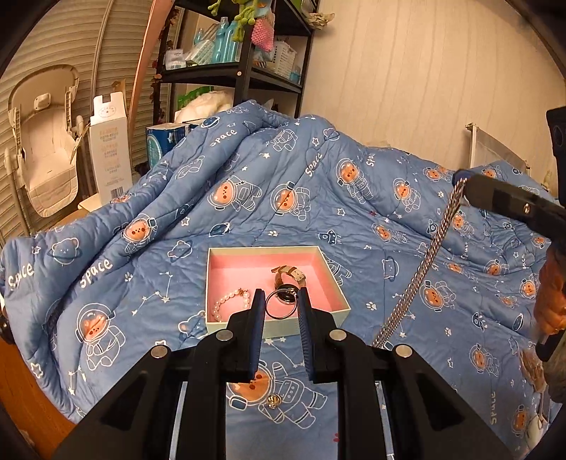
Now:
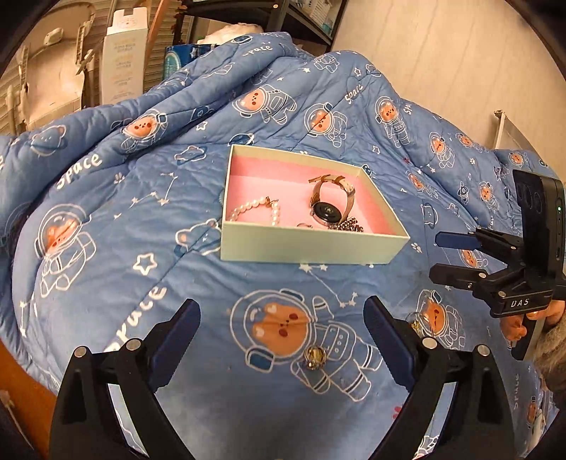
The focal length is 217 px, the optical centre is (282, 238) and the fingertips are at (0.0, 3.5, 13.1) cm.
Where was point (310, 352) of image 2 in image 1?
[270, 398]
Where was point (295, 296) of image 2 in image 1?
[260, 363]
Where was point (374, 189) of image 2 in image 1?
[326, 267]
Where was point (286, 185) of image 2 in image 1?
[256, 271]
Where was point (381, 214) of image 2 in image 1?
[332, 288]
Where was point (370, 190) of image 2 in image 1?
[324, 268]
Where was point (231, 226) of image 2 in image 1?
[211, 324]
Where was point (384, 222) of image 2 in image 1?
[334, 295]
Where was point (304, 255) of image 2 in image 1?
[267, 333]
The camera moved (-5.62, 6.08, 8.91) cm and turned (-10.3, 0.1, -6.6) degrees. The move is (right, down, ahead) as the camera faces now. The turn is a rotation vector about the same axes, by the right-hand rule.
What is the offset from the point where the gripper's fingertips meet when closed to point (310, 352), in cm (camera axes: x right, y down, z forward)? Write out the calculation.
In image 1: (270, 398)
Lens distortion: too large to triangulate
Estimated depth ≈ 15.1 cm
Right of the camera ≈ 2.2 cm
Down from the camera ≈ 8.8 cm
From the fingertips = (right, down, depth) - fingertips = (2.2, 8.8, 15.1) - (0.0, 3.5, 13.1) = (2.2, 5.3, 2.0) cm
Between the fingers? no
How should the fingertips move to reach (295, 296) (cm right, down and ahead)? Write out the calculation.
In image 1: (260, 363)
Lens distortion: too large to triangulate
Estimated depth ≈ 18.5 cm
Right of the camera ≈ 1.1 cm
Down from the camera ≈ 5.1 cm
From the fingertips = (right, down, depth) - fingertips = (1.1, 5.1, 18.5) - (0.0, 3.5, 13.1) = (1.1, 1.6, 5.4) cm
Between the fingers? no
